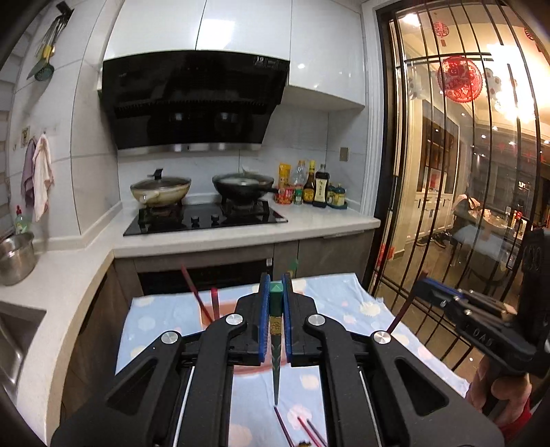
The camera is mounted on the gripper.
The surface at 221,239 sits 0.786 m from the camera.
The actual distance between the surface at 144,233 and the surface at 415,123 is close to 1.444 m.
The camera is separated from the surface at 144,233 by 0.763 m.
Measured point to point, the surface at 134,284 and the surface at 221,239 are 0.427 m apart.
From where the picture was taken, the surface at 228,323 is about 0.075 m away.
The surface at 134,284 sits 0.706 m from the camera.
